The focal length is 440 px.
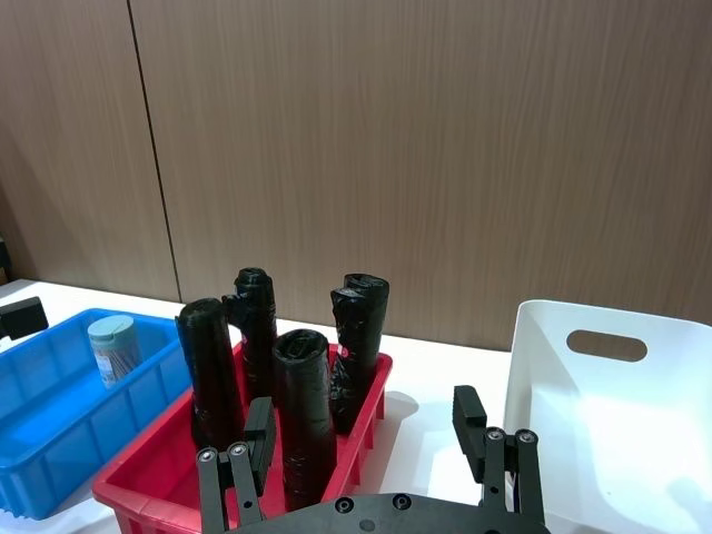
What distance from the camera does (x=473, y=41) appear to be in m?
0.49

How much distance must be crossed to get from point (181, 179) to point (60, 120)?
0.769ft

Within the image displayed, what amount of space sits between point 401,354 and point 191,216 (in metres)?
0.39

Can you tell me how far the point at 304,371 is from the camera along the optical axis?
30.6 centimetres

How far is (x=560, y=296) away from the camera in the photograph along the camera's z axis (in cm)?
56.5

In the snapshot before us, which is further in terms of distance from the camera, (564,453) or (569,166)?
(569,166)

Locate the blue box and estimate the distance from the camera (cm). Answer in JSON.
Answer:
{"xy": [50, 412], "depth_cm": 49.5}

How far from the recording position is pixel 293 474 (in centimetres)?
34.6

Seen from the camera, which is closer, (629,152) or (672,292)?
(629,152)

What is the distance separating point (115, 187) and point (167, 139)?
141 millimetres

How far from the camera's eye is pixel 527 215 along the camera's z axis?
54.2 cm

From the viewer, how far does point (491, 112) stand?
20.21 inches

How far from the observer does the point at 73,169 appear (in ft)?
2.40

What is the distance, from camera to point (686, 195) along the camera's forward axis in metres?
0.48

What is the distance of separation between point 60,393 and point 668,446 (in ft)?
2.23

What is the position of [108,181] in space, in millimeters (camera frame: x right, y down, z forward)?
(-405, -142, 717)

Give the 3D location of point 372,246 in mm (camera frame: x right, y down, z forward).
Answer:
(25, -30, 619)

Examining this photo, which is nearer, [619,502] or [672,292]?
[619,502]
